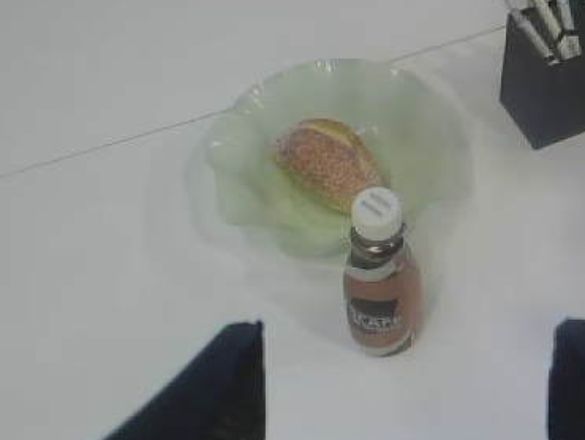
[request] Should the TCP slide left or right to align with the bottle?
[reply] left
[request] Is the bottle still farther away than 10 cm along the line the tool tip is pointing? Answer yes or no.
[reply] yes
